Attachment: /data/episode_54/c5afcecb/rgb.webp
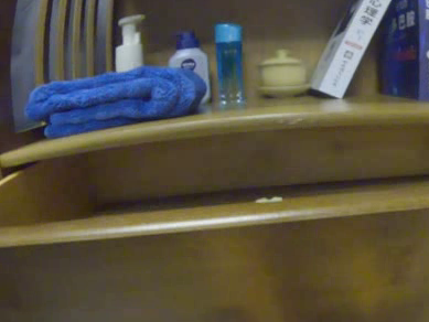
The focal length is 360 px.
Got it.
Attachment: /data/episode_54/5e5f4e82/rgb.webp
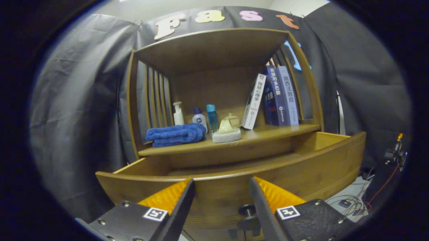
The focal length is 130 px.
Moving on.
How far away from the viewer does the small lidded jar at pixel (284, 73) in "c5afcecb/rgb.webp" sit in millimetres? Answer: 507 mm
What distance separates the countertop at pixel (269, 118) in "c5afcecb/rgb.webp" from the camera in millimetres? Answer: 283 mm
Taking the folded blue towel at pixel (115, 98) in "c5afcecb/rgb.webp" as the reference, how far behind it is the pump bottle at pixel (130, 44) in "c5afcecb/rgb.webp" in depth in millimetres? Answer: 203 mm
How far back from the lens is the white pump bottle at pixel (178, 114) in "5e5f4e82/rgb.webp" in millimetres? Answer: 587 mm
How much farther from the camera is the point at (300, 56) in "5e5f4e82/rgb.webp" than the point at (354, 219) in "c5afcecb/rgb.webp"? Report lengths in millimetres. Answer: 184 mm
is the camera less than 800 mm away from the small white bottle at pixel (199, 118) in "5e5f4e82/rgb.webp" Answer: yes
